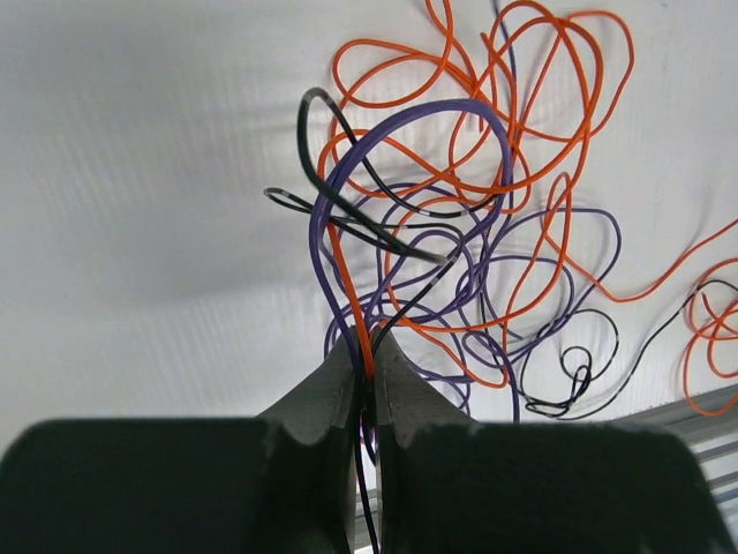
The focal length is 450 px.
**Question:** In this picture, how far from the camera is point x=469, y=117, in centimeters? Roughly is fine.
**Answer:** About 19 centimeters.

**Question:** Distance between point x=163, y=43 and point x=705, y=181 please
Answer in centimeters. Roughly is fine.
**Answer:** About 26 centimeters.

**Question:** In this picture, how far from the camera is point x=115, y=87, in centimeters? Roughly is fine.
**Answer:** About 16 centimeters.

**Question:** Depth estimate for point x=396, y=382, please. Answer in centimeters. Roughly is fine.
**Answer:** About 9 centimeters.

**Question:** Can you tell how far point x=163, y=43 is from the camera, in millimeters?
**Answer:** About 160 millimeters.

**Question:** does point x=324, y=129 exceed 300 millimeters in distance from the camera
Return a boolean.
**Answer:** False

